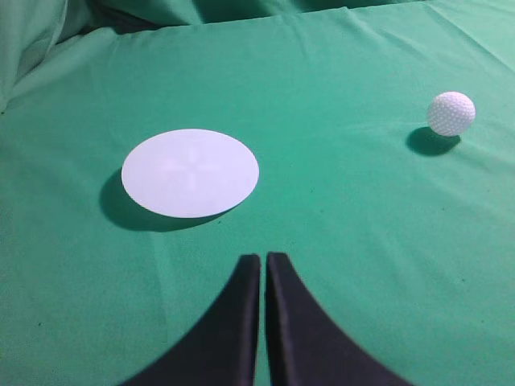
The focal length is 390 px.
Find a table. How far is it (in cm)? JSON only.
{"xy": [347, 210], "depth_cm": 28.8}
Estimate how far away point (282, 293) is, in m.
0.092
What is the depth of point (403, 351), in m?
0.209
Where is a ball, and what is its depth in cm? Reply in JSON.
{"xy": [451, 112], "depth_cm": 33.0}
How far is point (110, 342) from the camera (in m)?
0.219
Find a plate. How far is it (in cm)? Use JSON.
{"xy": [191, 172], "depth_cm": 32.2}
